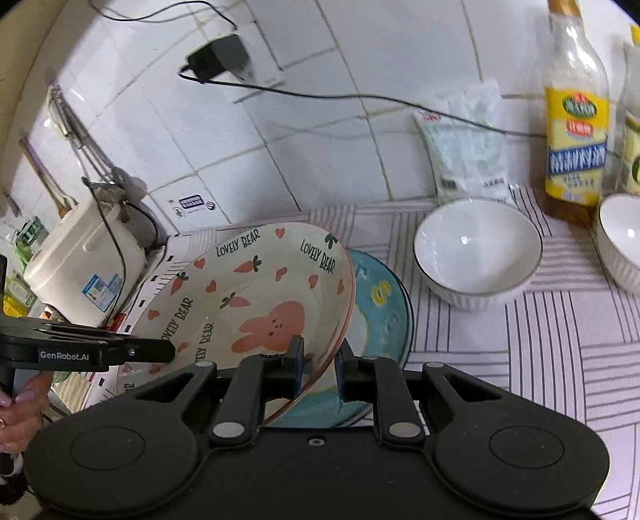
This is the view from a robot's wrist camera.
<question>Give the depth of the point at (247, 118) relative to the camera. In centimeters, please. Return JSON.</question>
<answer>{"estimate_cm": 36.9}</answer>
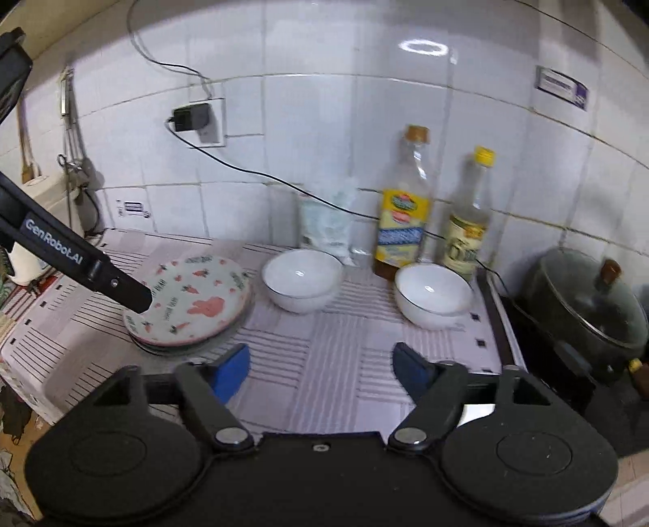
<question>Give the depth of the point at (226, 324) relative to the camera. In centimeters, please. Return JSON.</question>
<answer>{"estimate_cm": 36.4}</answer>
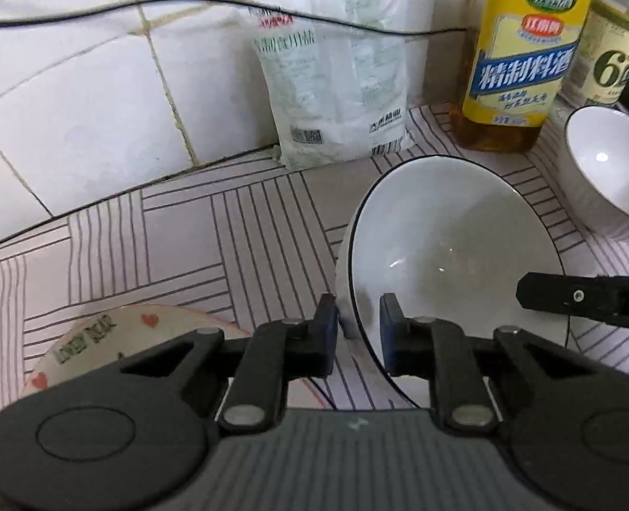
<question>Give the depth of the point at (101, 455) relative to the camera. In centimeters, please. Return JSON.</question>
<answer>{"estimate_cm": 5.1}</answer>
